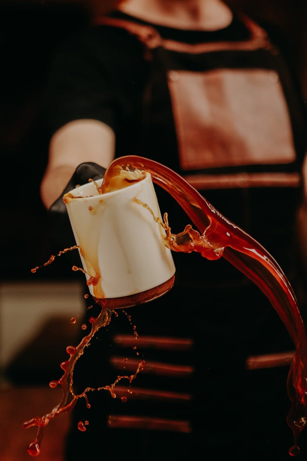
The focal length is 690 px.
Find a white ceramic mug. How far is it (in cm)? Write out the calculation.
Location: (120, 242)
Edges: (96, 181), (144, 301)
Span in pixels = √((144 - 96)² + (301 - 181)²) = 129 px
True span ≈ 10.8 cm
Distance = focal length · true span / span in pixels = 690 · 10.8 / 129 = 57.8 cm
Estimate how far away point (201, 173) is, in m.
0.845
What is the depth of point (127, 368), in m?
0.847
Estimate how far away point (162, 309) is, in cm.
85.5
